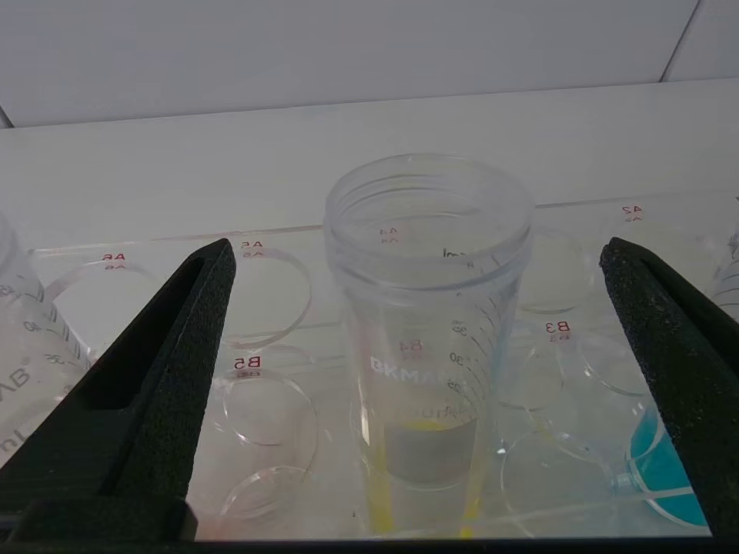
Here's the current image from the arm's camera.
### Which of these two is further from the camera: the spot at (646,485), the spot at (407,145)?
the spot at (407,145)

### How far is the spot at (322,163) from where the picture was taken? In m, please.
roughly 0.257 metres

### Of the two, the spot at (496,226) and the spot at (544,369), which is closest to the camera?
the spot at (544,369)

